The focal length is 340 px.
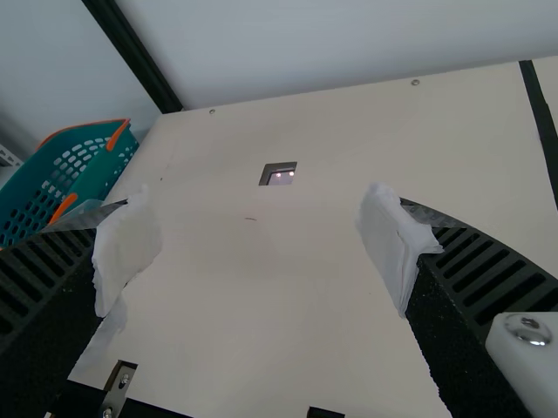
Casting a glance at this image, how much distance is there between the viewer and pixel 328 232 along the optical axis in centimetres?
49.1

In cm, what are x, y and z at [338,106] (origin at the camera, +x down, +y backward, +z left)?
(-19.4, -65.1, -11.2)

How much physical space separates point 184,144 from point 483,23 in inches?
24.07

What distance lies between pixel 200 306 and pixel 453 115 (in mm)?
490

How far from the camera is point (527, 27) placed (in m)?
0.57

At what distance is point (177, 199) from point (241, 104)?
0.28 m

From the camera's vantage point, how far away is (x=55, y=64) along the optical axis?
0.89m

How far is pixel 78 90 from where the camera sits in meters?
0.94

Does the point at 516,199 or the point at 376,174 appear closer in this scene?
the point at 516,199

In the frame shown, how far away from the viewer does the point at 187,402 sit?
41.4 centimetres

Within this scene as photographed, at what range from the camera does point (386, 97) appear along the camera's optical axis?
0.62 m

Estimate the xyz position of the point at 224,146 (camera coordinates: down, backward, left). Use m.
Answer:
(-0.127, -0.700, 0.113)

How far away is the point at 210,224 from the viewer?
1.908 feet

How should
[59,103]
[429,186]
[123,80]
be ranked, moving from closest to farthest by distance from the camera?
[429,186]
[123,80]
[59,103]

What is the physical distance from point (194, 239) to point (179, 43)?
0.47m

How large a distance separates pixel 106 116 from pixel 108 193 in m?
0.38

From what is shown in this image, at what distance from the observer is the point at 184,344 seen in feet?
1.52

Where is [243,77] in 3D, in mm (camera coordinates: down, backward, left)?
(-301, -786, 83)

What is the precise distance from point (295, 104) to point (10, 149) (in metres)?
1.16

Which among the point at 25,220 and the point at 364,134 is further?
the point at 25,220

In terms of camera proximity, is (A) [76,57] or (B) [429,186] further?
(A) [76,57]

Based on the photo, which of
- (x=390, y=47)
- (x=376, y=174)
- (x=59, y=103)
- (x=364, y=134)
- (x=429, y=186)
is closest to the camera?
(x=429, y=186)

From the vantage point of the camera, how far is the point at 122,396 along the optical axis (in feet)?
1.47
